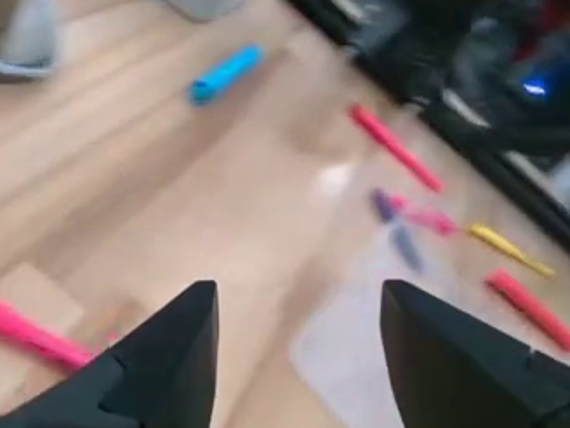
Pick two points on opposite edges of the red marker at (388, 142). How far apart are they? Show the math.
Actual span ~ 13.1 cm
Edges: (352, 106), (437, 191)
Span in the image = sqrt((437 - 352)**2 + (191 - 106)**2) = 120 px
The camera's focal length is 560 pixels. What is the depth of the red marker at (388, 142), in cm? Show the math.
Distance = focal length * actual span / span in the image = 560 * 13.1 / 120 = 61.1 cm
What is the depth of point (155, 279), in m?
0.325
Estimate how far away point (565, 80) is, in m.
3.676
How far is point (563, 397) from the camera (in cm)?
6.2
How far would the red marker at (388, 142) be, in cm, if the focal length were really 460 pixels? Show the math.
Distance = focal length * actual span / span in the image = 460 * 13.1 / 120 = 50.2 cm
